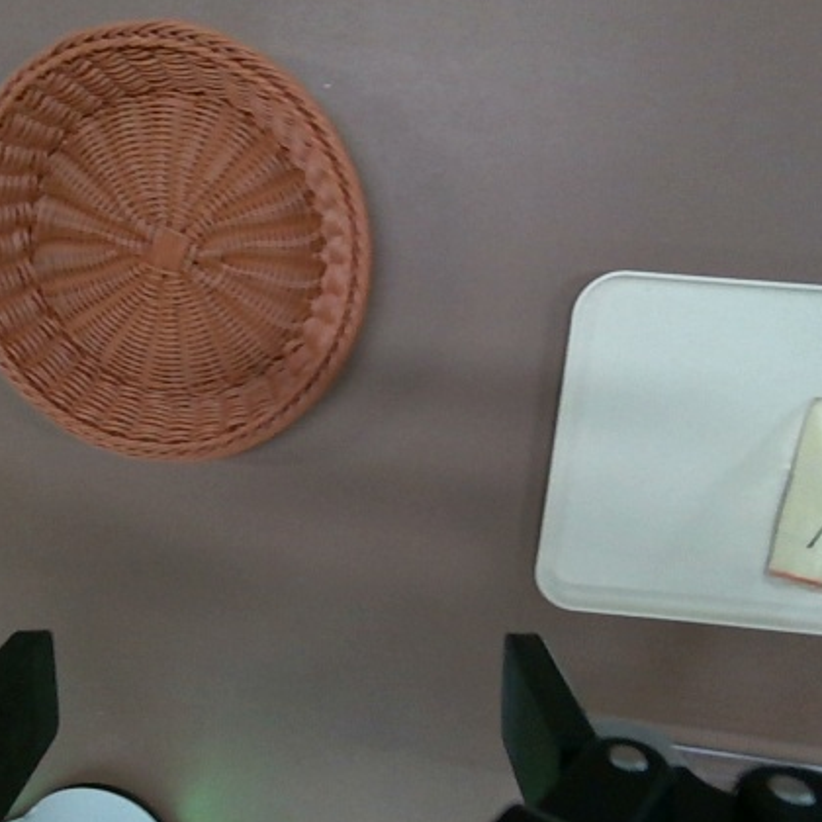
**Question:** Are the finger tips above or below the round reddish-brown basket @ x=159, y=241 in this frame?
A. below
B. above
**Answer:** A

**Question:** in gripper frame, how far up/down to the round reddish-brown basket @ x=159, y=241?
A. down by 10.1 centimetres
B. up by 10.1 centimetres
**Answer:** B

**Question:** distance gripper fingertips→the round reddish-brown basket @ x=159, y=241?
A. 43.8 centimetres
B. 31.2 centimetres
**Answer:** A

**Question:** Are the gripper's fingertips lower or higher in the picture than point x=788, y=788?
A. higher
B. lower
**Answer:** A

